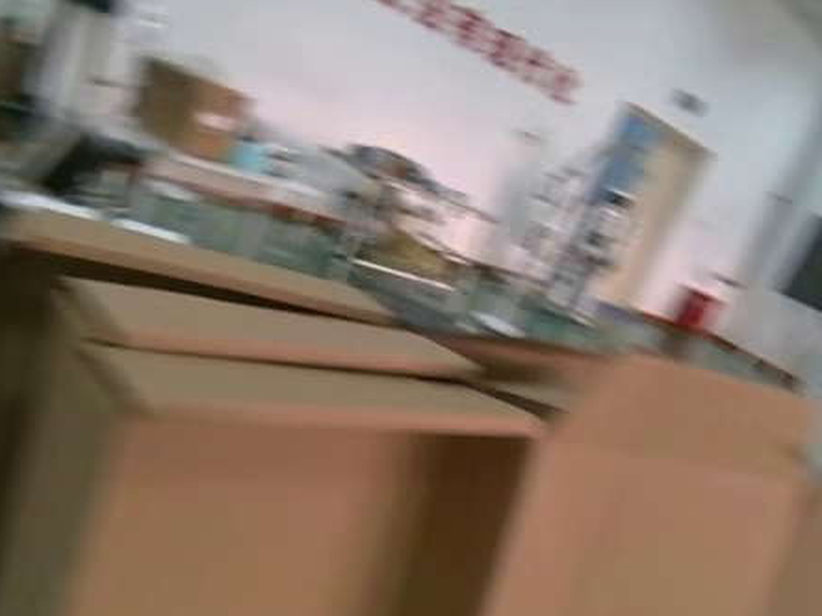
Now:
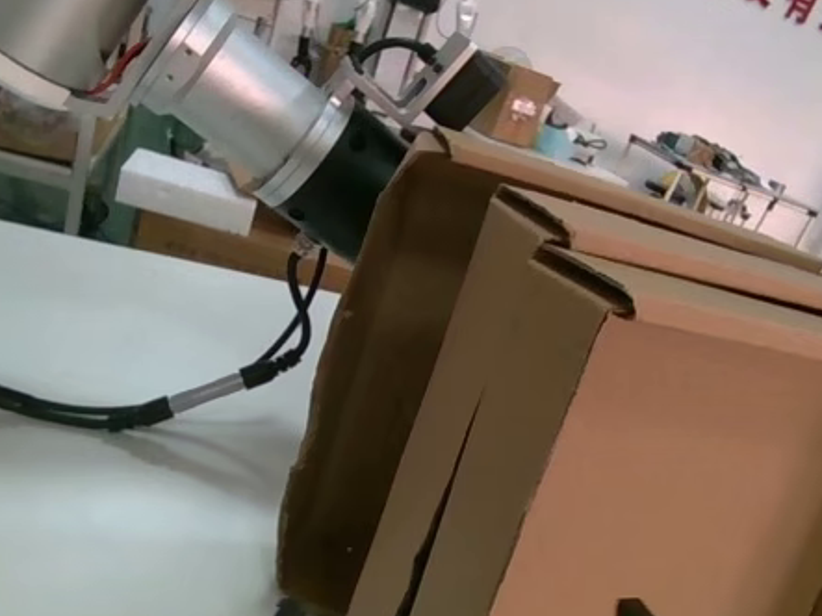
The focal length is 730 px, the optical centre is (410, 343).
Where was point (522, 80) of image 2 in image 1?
[207, 95]
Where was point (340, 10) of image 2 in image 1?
[6, 4]
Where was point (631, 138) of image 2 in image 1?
[328, 151]
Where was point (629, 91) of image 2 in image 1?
[324, 105]
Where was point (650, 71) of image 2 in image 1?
[341, 86]
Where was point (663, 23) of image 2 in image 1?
[350, 41]
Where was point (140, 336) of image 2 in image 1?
out of view
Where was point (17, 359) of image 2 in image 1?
out of view
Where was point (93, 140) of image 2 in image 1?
out of view
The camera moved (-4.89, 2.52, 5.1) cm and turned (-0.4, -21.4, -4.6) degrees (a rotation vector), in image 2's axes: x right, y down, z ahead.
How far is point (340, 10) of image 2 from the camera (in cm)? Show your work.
Match in image 1: (6, 4)
Lens distortion: small
Without the rotation = (6, 4) rotated by (0.4, 21.4, 4.6) degrees = (337, 19)
Parallax in y = 19 − 10 = 9 px, too small to triangulate
Estimated depth ≈ 442.5 cm
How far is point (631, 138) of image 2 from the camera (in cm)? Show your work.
Match in image 1: (328, 151)
Lens distortion: small
Without the rotation = (328, 151) rotated by (0.4, 21.4, 4.6) degrees = (622, 144)
Parallax in x = 622 − 631 = -9 px, too small to triangulate
Estimated depth ≈ 506.5 cm
